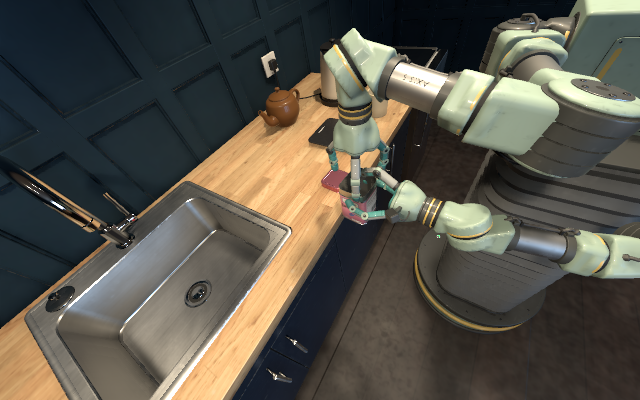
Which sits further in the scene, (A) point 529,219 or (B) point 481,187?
(B) point 481,187

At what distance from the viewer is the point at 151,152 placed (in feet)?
2.568

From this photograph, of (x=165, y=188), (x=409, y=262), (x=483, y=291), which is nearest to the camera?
(x=165, y=188)

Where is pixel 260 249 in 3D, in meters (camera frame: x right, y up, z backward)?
(-0.210, -0.174, -0.827)

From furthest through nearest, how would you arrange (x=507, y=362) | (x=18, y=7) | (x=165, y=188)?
(x=507, y=362), (x=165, y=188), (x=18, y=7)

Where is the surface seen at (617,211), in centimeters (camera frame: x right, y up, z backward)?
(61.1, -2.4, -48.2)

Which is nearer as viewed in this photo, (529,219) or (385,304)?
(529,219)

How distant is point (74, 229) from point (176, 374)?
0.537m

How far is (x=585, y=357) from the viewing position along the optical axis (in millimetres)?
1065

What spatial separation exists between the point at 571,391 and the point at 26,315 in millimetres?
1947

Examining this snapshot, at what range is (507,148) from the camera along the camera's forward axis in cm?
27.8

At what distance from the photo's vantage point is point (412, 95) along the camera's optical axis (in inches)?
12.16

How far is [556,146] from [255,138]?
0.923 meters

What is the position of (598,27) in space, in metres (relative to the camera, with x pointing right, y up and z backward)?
(0.467, 0.289, -0.393)

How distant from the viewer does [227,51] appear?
88.1 cm

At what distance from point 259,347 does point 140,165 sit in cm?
68.2

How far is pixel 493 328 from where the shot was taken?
1.046 m

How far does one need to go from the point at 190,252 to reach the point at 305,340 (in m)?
0.539

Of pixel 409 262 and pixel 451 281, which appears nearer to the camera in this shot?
pixel 451 281

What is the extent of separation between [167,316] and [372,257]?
1144 mm

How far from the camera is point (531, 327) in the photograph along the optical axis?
1166 millimetres

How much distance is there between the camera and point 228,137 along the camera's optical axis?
1.021m

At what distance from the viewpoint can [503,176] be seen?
1.910 ft
